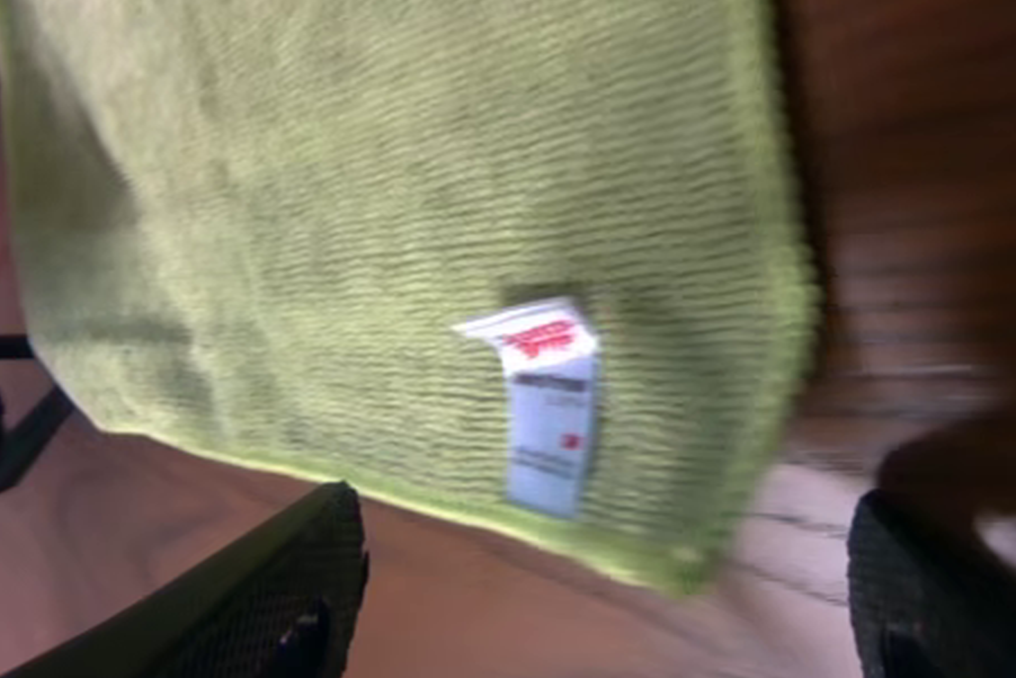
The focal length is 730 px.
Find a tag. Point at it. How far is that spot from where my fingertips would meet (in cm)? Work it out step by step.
Where the fingertips would meet: pixel (602, 544), depth ≈ 9.5 cm
Tag: pixel (537, 334), depth ≈ 12.1 cm
Forward = object depth - fingertip depth = 12.1 - 9.5 = 2.6 cm
Right of the fingertips ≈ -1.1 cm
Down from the fingertips ≈ -2.5 cm
Straight-line distance = √(forward² + right² + down²) = √(2.6² + (-1.1)² + (-2.5)²) = 3.8 cm
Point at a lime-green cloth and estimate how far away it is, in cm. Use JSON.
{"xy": [393, 113], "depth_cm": 13.9}
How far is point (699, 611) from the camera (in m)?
0.117
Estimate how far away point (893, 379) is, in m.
0.092
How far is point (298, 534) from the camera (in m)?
0.079
